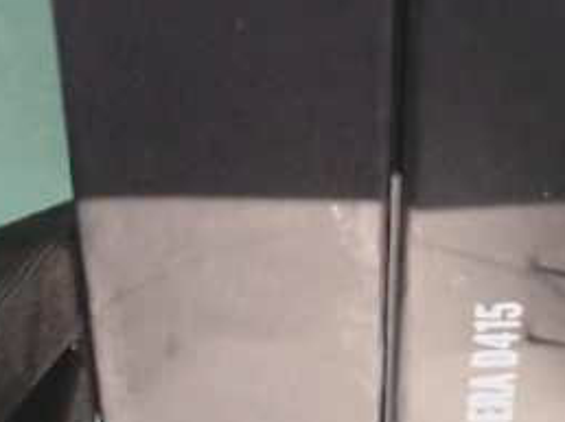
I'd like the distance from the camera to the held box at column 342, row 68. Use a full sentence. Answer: Seen from the camera, the held box at column 342, row 68 lies at a depth of 12.8 cm.
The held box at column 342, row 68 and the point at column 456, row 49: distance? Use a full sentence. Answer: The straight-line distance between the held box at column 342, row 68 and the point at column 456, row 49 is 1.0 cm.
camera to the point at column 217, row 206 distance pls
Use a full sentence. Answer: In this image, the depth of the point at column 217, row 206 is roughly 13.7 cm.
